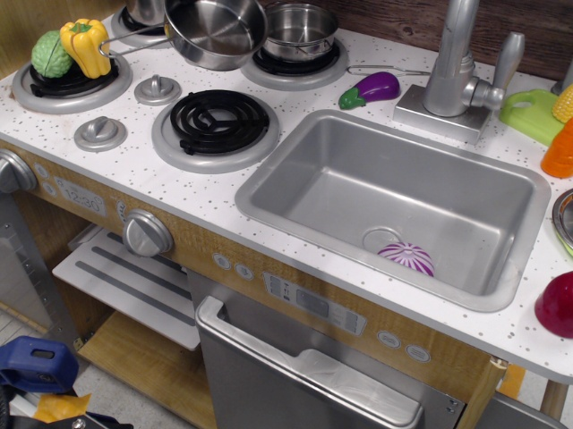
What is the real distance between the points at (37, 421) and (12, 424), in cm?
1.1
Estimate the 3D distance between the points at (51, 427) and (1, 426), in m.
0.02
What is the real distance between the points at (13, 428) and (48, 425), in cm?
1.6
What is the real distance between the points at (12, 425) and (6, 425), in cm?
0.3
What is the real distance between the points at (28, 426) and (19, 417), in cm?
0.7
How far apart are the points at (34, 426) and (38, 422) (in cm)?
0.3
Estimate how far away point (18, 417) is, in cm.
26.1
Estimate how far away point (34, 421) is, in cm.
25.9
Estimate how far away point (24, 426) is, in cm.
25.8
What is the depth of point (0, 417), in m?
0.26
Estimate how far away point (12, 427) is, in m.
0.26
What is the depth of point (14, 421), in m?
0.26
